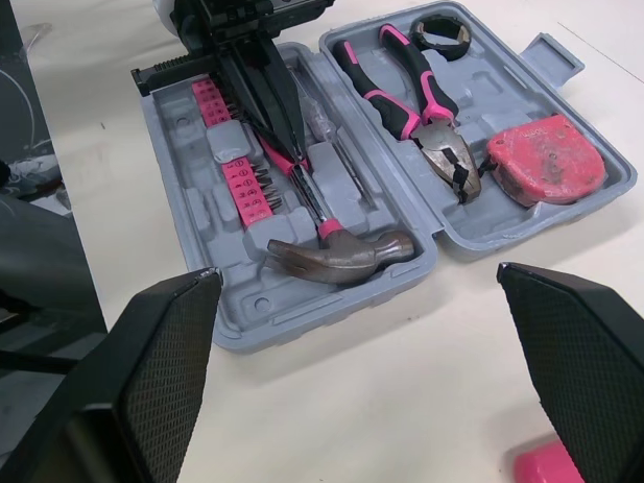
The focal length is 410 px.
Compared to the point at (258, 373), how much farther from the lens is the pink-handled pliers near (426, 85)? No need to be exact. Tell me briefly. 7 cm more distance.
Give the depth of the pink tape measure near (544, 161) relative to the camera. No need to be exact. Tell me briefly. Looks like 23 cm.
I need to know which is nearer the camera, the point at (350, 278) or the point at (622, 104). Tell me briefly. The point at (350, 278), it seems.
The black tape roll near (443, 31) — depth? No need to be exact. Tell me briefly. Roughly 31 cm.
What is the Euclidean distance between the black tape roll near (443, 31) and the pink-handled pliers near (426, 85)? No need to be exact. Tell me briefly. Just about 8 cm.
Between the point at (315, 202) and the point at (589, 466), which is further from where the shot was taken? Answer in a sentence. The point at (315, 202) is the farther one.
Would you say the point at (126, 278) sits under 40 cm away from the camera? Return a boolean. true
